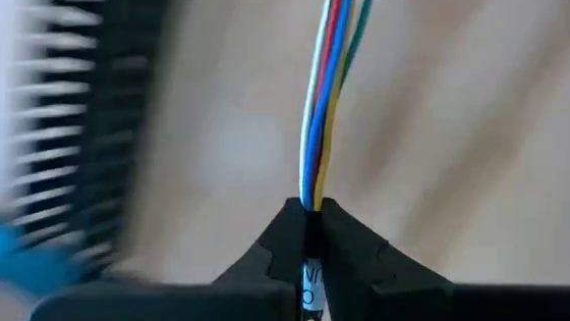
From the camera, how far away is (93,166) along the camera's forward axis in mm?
222

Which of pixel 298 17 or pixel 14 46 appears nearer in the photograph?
pixel 298 17

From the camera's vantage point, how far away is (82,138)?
0.22 m

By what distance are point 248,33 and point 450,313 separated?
0.19 meters

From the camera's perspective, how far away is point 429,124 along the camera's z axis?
0.577ft

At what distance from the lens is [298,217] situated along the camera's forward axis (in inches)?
3.47

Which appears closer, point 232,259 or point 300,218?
point 300,218

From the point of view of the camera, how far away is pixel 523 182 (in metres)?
0.17

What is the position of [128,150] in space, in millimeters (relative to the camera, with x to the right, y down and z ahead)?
(-107, -7, 223)

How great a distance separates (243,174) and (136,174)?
0.264 feet

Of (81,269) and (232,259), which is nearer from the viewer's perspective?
(232,259)

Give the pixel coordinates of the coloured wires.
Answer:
(326, 83)

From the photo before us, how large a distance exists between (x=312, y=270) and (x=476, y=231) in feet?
0.41

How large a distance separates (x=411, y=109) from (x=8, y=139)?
0.30 m

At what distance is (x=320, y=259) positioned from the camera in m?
0.09

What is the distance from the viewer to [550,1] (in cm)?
15.4

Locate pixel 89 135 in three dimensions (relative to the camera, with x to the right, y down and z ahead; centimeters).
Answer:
(-13.1, -1.7, 21.5)

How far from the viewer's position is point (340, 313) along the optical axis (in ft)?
0.25
